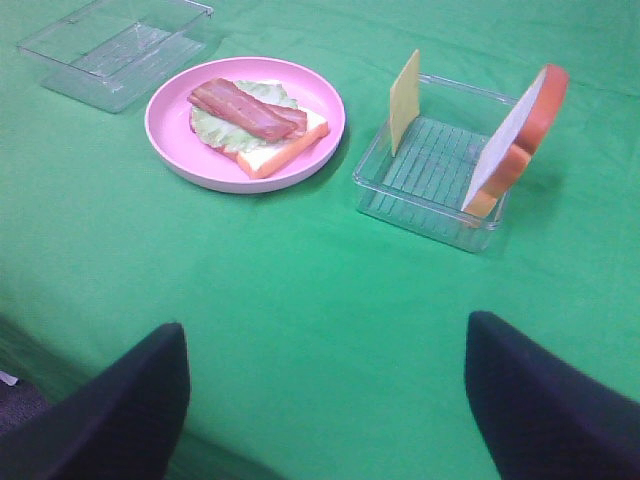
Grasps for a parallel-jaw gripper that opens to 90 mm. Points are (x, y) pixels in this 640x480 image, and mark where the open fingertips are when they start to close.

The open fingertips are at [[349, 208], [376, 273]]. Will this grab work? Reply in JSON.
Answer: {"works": false, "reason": "misses"}

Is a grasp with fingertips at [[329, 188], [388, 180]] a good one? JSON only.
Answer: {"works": true}

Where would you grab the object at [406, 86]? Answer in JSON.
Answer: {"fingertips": [[347, 172], [385, 170]]}

